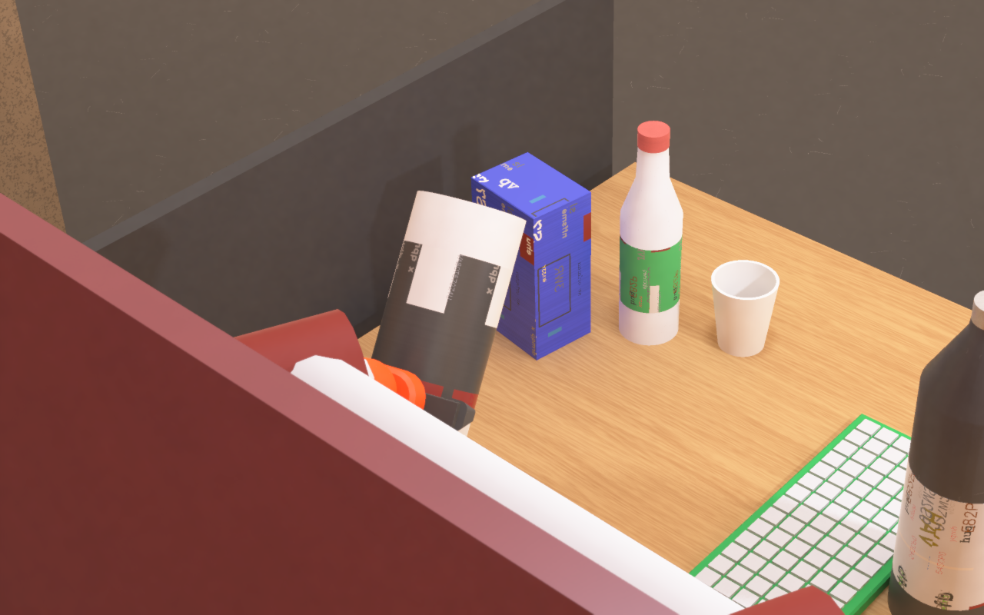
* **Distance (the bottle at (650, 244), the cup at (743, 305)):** 11 centimeters
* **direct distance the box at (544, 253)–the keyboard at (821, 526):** 37 centimeters
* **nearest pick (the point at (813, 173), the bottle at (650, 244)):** the bottle at (650, 244)
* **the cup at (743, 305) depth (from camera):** 163 centimeters
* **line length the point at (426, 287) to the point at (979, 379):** 41 centimeters
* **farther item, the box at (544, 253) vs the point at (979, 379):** the box at (544, 253)
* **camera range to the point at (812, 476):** 151 centimeters
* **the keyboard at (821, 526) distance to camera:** 146 centimeters
